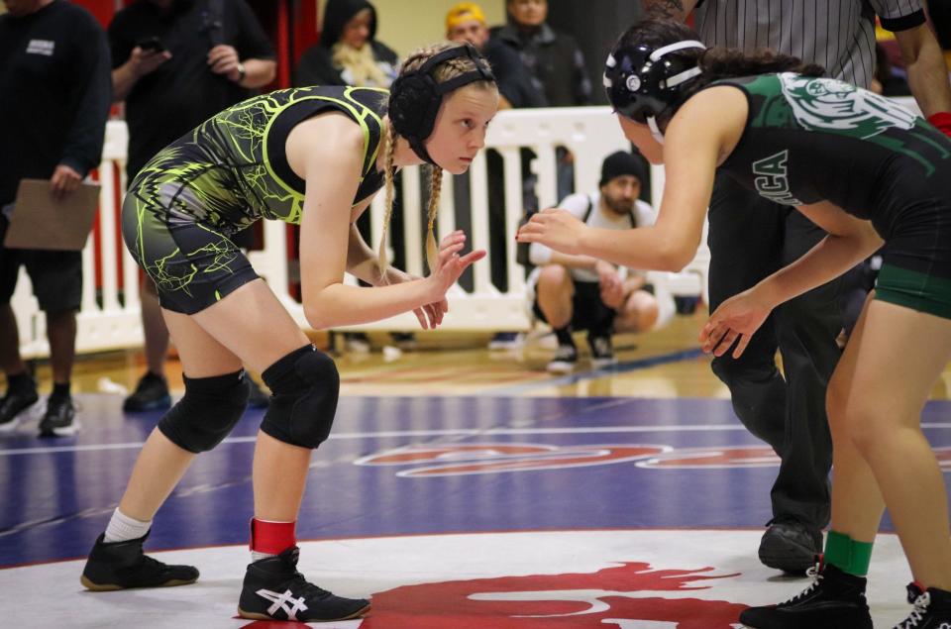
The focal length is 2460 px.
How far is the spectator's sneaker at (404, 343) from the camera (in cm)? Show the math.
Opposite edges: (389, 337), (416, 337)
Physical span across the view ≈ 18.1 cm
Span in the image = 416 − 389 = 27 px
Depth = focal length × physical span ÷ span in the image = 2460 × 18.1 ÷ 27 = 1649.1 cm
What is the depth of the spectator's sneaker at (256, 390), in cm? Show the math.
Opposite edges: (250, 374), (252, 408)
Physical span across the view ≈ 15.9 cm
Span in the image = √((252 − 250)² + (408 − 374)²) = 34 px
Depth = focal length × physical span ÷ span in the image = 2460 × 15.9 ÷ 34 = 1150.4 cm
